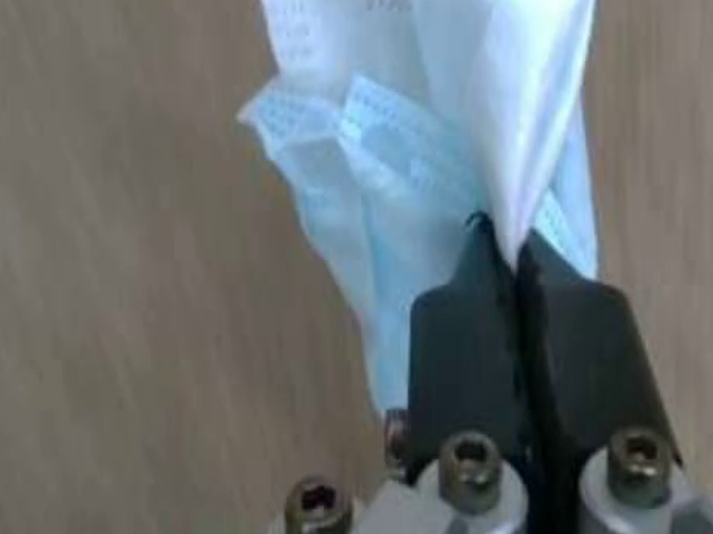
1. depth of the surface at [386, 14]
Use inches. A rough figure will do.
6 in.
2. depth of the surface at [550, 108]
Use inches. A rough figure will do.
5 in.
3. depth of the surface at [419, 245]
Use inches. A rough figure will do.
6 in.
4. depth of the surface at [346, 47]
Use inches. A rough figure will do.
6 in.
